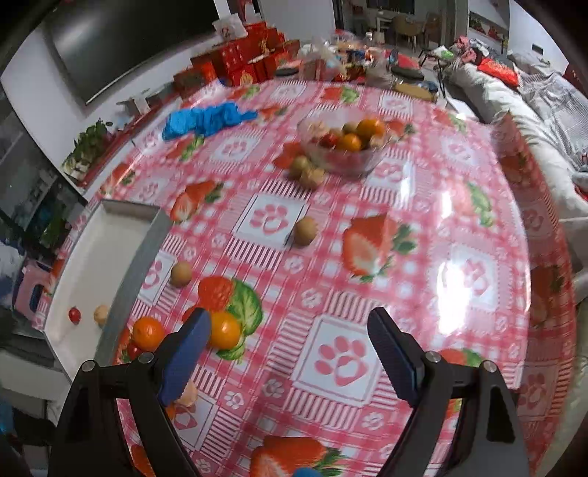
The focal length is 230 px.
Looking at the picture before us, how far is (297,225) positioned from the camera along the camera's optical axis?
23.3cm

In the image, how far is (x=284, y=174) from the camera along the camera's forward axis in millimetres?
302

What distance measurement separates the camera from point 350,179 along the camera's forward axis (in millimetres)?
280

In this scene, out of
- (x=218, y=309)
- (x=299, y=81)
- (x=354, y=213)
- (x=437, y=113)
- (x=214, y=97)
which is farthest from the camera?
(x=214, y=97)

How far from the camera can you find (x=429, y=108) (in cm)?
35.5

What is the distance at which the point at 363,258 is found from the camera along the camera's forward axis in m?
0.225

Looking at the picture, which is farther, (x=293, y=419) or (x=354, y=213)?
(x=354, y=213)

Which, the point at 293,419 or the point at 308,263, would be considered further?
the point at 308,263

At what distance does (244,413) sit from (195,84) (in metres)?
2.049

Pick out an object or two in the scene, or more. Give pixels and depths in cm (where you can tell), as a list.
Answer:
- blue cloth [206, 119]: 40.4 cm
- small red fruit [75, 314]
- tray [124, 278]: 22.0 cm

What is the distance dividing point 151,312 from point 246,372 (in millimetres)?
141

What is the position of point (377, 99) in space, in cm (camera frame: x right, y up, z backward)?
(19.5, 33.1, -38.4)

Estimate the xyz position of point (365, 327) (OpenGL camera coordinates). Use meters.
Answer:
(0.072, -0.071, -0.192)

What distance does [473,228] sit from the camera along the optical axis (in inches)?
8.56

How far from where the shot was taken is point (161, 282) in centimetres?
25.0

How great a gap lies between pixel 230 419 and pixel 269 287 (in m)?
0.142

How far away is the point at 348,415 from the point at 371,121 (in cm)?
34.3

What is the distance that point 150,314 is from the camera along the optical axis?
23.1 cm
